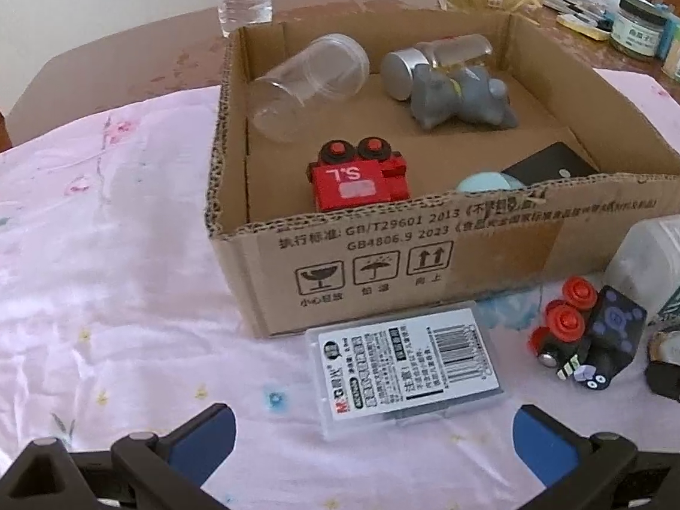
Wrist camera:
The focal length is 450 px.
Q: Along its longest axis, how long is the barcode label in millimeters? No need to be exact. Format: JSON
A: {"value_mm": 76}
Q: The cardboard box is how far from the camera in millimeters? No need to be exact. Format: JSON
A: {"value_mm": 192}
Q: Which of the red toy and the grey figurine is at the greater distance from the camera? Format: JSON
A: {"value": "grey figurine"}
